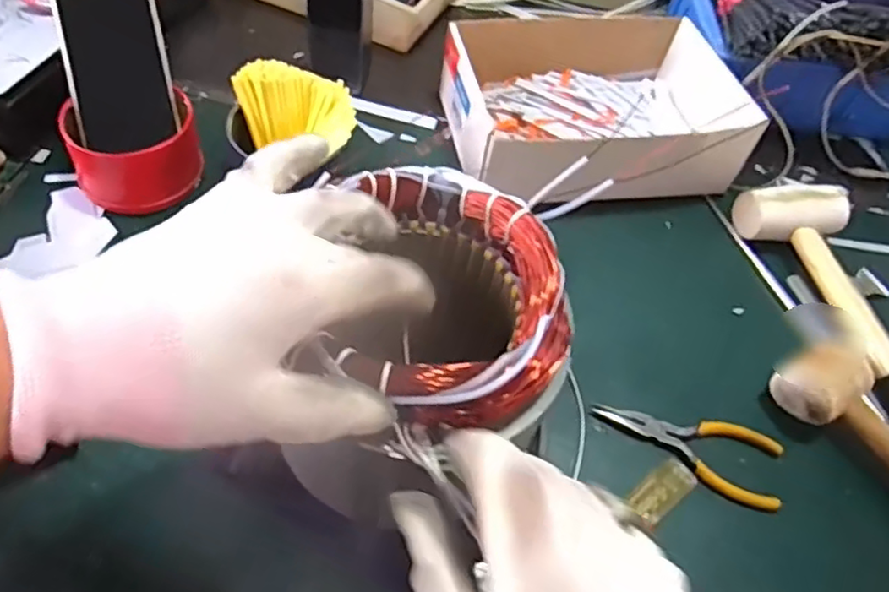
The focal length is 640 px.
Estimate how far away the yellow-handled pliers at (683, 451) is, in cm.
43.6
